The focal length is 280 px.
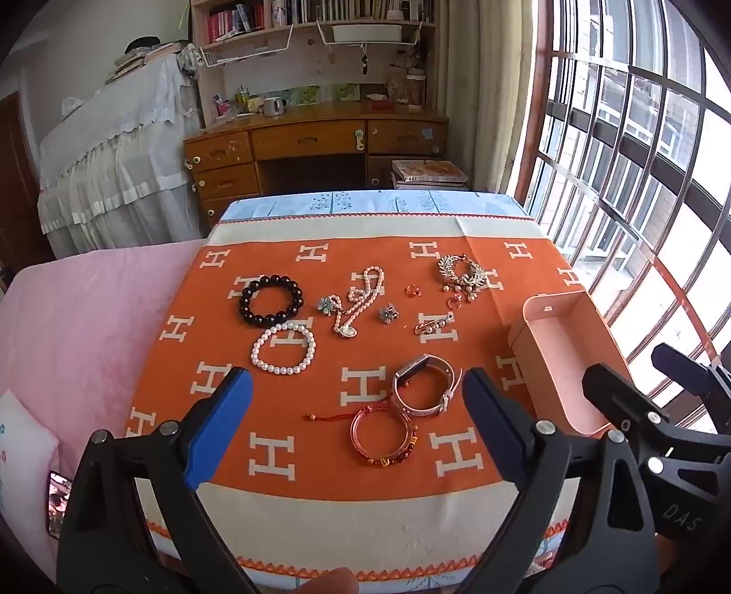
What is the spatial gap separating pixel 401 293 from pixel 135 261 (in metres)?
0.796

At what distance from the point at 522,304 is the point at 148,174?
58.94 inches

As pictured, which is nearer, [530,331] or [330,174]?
[530,331]

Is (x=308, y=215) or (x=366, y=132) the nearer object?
(x=308, y=215)

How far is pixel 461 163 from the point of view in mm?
988

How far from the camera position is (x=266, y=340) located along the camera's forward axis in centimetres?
31.9

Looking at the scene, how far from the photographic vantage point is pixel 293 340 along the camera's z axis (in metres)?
0.321

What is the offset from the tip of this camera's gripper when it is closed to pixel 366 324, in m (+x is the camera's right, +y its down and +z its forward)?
(0.010, 0.010, 0.204)

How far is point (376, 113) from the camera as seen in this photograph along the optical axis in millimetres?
1021

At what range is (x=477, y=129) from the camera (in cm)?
77.3

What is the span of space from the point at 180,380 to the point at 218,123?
4.604 ft

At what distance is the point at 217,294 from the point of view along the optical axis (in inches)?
14.85

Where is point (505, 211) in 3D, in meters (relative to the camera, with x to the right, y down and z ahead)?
(0.316, -0.162, 0.529)

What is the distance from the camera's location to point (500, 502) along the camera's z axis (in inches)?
6.91

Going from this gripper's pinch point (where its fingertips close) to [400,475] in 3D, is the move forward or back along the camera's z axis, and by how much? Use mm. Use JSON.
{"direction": "forward", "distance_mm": 78}

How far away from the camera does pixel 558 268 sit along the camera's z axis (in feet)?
1.303

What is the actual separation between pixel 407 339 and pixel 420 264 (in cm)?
13.6

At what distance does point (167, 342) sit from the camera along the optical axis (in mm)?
313

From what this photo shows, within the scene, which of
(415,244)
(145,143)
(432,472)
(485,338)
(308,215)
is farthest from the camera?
(145,143)

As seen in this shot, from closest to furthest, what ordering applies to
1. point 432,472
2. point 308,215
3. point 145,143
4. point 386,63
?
point 432,472 < point 308,215 < point 145,143 < point 386,63

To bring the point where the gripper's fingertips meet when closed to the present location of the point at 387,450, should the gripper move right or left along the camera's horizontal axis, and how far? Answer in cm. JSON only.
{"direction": "right", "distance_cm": 2.7}

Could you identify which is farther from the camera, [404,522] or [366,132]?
[366,132]

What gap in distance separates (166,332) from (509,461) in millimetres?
410

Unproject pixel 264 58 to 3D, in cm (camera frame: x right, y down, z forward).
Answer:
(-53.6, -130.0, 113.7)

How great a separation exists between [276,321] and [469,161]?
92.8cm

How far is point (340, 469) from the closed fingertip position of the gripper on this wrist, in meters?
0.157

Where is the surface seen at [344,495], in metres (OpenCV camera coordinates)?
(-0.012, 0.184, 0.197)
